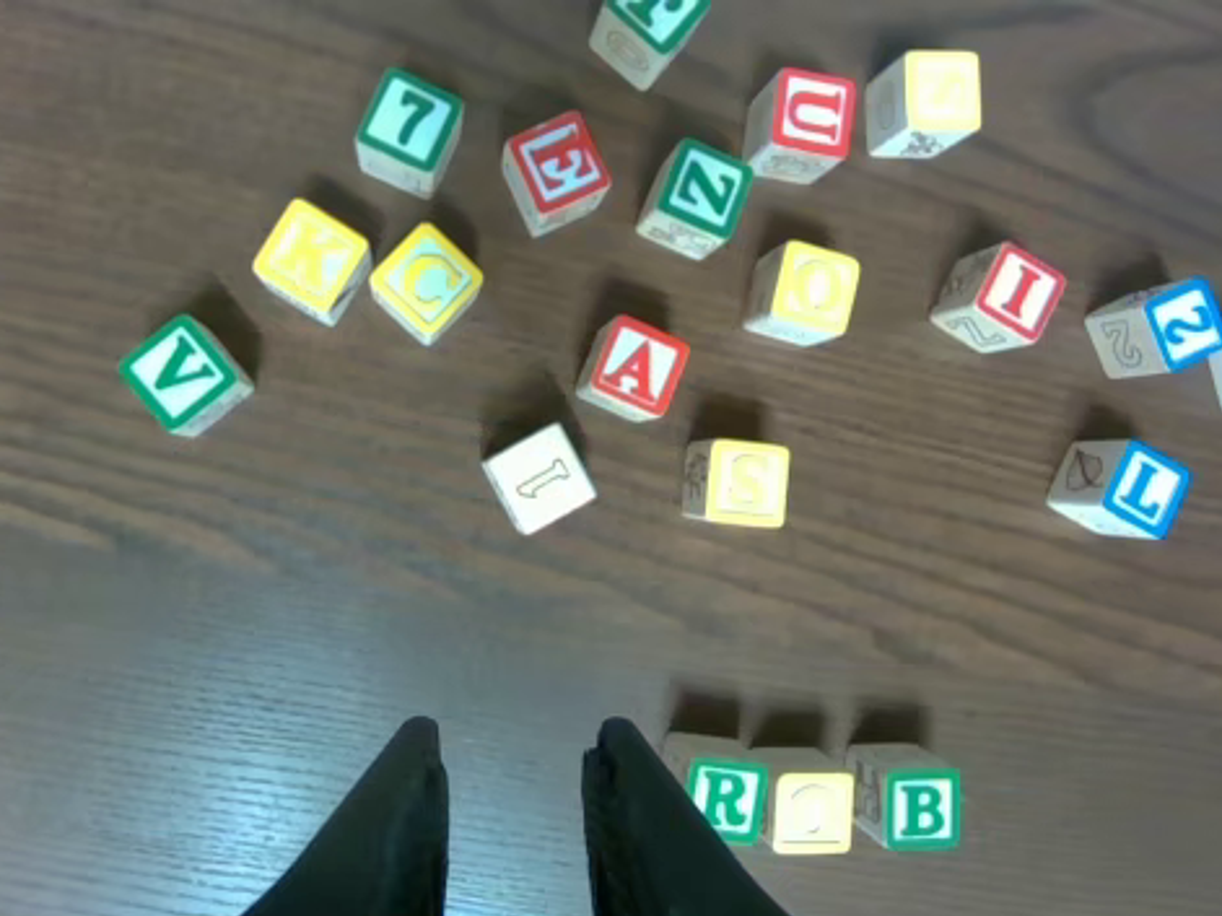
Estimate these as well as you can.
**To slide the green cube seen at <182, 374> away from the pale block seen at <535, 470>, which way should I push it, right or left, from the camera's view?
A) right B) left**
B) left

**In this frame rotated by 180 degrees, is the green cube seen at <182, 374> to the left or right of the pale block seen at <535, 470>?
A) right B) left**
A) right

